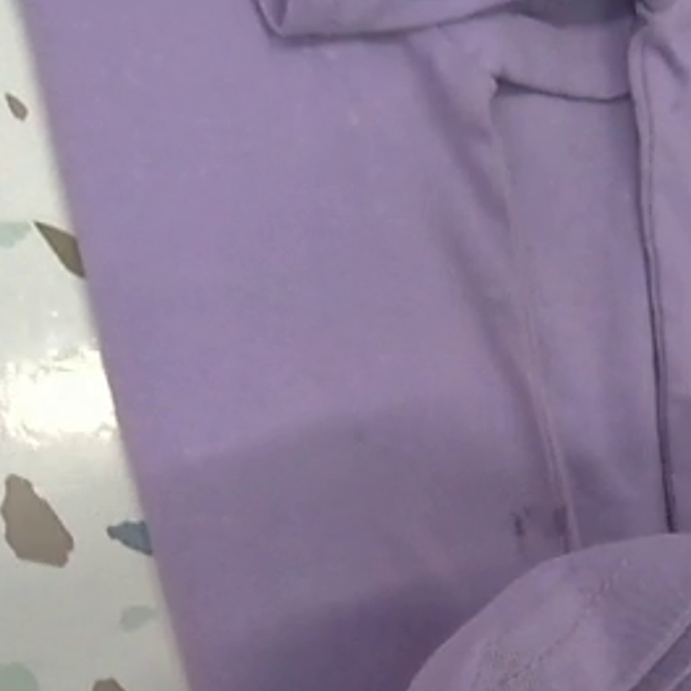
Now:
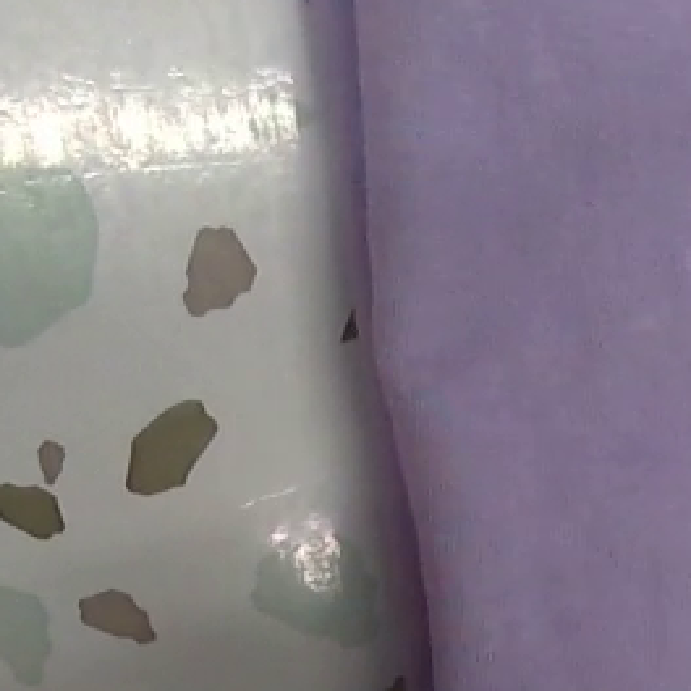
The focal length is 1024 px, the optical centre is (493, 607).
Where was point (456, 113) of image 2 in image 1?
[242, 596]
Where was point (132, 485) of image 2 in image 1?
out of view
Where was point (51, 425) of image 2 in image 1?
out of view
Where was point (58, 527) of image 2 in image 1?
out of view
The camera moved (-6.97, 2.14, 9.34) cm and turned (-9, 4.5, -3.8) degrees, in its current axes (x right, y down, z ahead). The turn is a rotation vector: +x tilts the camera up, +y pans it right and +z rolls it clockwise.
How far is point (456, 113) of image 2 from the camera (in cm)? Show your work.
Same point in image 1: (242, 596)
Lens distortion: small
Corrected for the turn = (242, 596) rotated by (9, -4.5, 3.8) degrees = (157, 411)
Disparity in x = 157 − 456 = -299 px
Pixels from centre = 157 − 493 = -336 px
Depth = (focal length × move right − pixels from centre × move ahead) / disparity = (1024 × (-6.97) − (-336) × 9.34) / (-299) = (-7137.28 − (-3138.24)) / (-299) = -3999.04 / (-299) = 13.4 cm
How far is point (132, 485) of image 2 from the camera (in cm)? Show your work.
Same point in image 1: out of view, so can't triangulate
Depth by eye ≈ 12.9 cm
